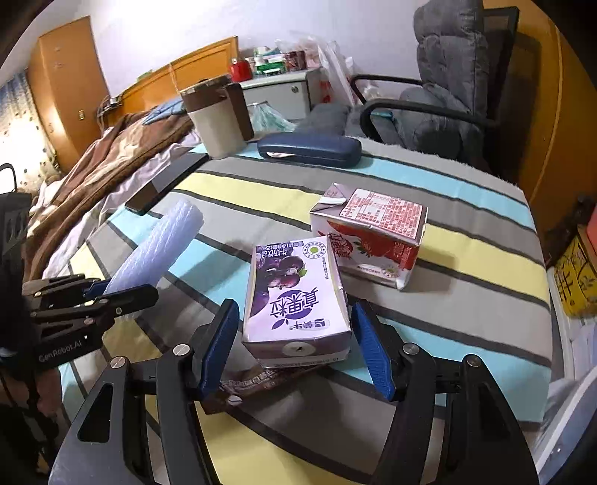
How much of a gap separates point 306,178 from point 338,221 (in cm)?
14.7

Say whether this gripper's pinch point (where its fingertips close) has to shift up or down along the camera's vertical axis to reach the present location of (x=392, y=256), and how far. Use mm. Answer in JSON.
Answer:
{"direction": "up", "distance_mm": 30}

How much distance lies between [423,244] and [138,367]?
0.699 ft

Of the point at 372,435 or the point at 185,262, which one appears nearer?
the point at 372,435

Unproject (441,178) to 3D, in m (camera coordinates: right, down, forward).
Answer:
(0.189, -0.087, 0.237)

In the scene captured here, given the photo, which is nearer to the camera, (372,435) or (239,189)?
(372,435)

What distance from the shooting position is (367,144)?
1.004 feet

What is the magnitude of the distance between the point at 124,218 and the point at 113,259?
0.094 metres

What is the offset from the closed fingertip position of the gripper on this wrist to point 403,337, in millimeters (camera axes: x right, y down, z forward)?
(73, 23, 2)

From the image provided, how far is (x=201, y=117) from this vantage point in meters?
0.302

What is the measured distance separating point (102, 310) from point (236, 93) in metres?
0.308

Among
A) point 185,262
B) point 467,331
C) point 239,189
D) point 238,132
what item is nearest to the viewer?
point 467,331

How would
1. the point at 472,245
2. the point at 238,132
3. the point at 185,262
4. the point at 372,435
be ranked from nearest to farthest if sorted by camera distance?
1. the point at 372,435
2. the point at 472,245
3. the point at 185,262
4. the point at 238,132

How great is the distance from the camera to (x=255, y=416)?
0.112m

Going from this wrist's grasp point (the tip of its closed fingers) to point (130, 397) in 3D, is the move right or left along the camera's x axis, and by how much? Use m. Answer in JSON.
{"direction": "left", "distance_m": 0.056}

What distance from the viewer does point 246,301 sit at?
11.6 cm

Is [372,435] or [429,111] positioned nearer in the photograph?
[372,435]

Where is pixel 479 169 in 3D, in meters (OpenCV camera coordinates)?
(0.399, -0.166, 0.347)

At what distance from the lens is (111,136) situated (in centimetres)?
95.4

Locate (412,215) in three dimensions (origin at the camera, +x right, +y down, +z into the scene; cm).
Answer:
(7.7, -2.0, 13.2)

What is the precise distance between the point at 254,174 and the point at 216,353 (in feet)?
0.859

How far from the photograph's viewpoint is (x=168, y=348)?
0.492 ft

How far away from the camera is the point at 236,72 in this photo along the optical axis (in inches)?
26.12

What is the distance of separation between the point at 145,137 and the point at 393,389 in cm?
113.8

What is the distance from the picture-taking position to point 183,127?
0.752 meters

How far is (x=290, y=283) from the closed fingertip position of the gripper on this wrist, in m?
0.018

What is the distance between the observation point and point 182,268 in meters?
0.206
